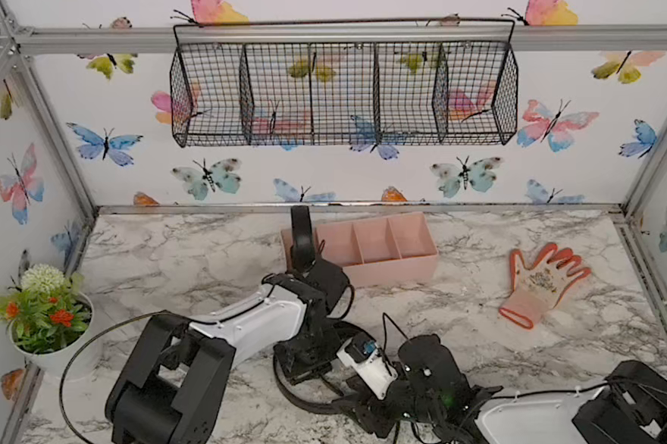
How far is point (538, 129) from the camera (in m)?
1.131
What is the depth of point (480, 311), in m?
1.069
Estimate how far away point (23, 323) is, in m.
0.852
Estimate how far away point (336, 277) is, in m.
0.836
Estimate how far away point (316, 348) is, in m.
0.843
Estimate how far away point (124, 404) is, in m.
0.551
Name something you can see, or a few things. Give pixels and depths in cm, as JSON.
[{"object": "red and white work glove", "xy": [536, 287], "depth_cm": 109.1}]
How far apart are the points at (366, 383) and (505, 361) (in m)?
0.318
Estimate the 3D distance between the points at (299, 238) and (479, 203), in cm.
48.9
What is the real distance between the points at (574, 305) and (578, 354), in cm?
10.8
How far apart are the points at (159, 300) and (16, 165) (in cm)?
34.7
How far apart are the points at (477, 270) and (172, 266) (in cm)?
60.6
